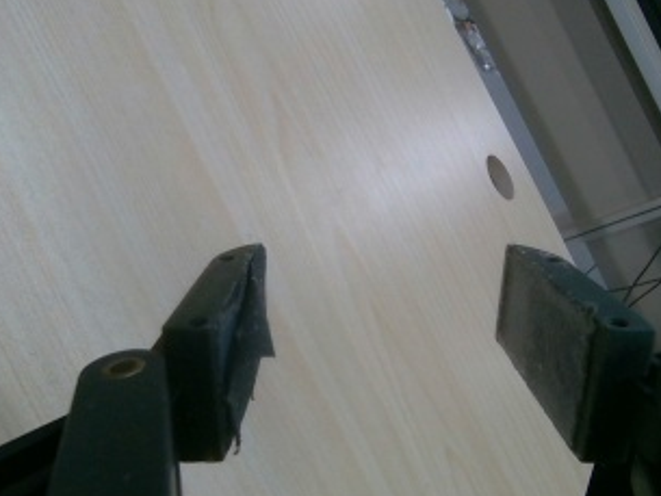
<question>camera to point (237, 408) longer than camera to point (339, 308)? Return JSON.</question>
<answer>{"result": false}</answer>
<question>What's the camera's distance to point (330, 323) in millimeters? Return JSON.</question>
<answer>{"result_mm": 252}</answer>
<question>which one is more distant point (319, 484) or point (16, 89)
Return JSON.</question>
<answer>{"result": "point (319, 484)"}</answer>
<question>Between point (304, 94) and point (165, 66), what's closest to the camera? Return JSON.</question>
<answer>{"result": "point (165, 66)"}</answer>
